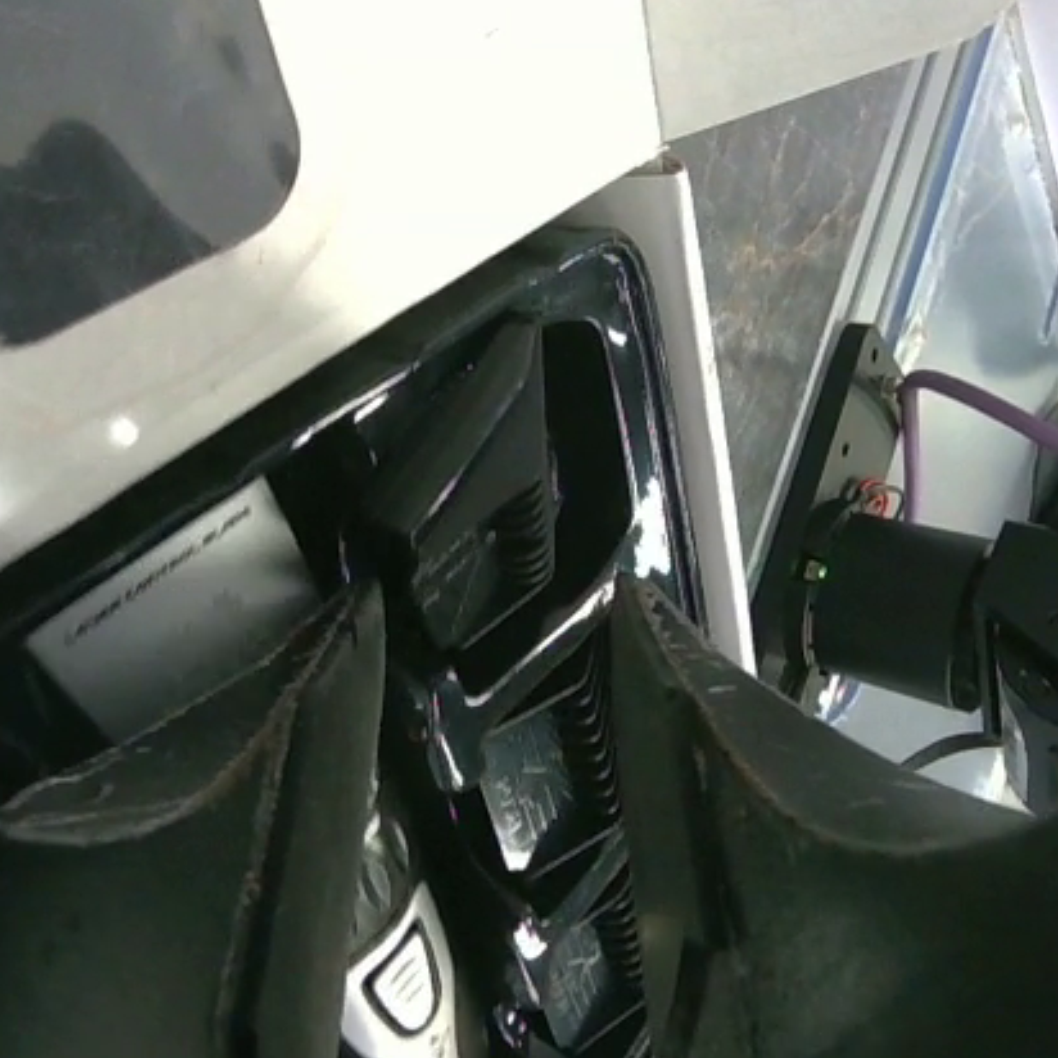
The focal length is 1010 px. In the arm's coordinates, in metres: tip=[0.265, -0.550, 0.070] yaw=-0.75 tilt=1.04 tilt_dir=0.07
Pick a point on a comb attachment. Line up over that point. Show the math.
Comb attachment: pixel (471, 486)
Going straight down, the gripper lands at: (450, 577)
Gap right in the picture ≈ 0.001 m
Gap up in the picture ≈ 0.015 m
Picture right, in the arm's axes = (cos(yaw), sin(yaw)) = (cos(-0.75), sin(-0.75)) = (0.732, -0.682)
Picture up, in the arm's axes = (-sin(yaw), cos(yaw)) = (0.682, 0.732)
Move = gap right * picture right + gap up * picture up = 0.001 * (0.732, -0.682) + 0.015 * (0.682, 0.732) = (0.011, 0.010) m
New position = tip + move = (0.265, -0.550) + (0.011, 0.010) = (0.276, -0.540) m
Length of the move = sqrt(0.011^2 + 0.010^2) = 0.015 m
Lined up already (within 0.02 m)? 0.015 < 0.02, so yes
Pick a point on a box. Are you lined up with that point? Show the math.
Box: pixel (440, 75)
Going straight down, the gripper lands at: (450, 577)
Gap right in the picture ≈ -0.015 m
Gap up in the picture ≈ 0.070 m
Picture right, in the arm's axes = (cos(yaw), sin(yaw)) = (cos(-0.75), sin(-0.75)) = (0.732, -0.682)
Picture up, in the arm's axes = (-sin(yaw), cos(yaw)) = (0.682, 0.732)
Move = gap right * picture right + gap up * picture up = -0.015 * (0.732, -0.682) + 0.070 * (0.682, 0.732) = (0.037, 0.061) m
New position = tip + move = (0.265, -0.550) + (0.037, 0.061) = (0.302, -0.489) m
Length of the move = sqrt(0.037^2 + 0.061^2) = 0.071 m
Lined up (within 0.02 m)? 0.071 >= 0.02, so no
